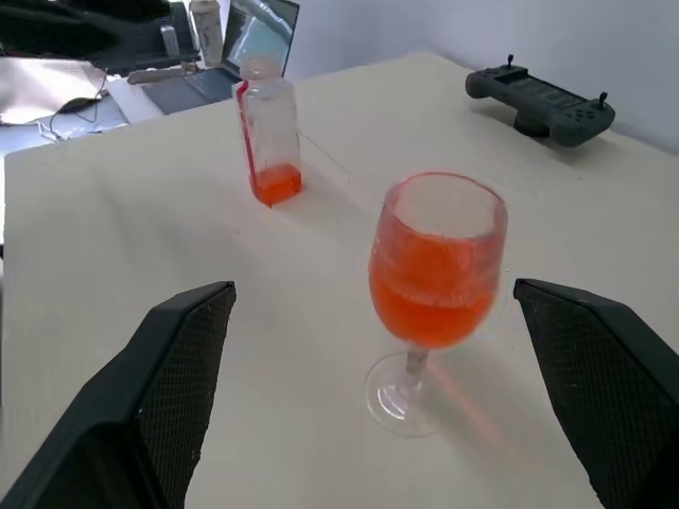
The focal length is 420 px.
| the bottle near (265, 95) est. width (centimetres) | 6 |
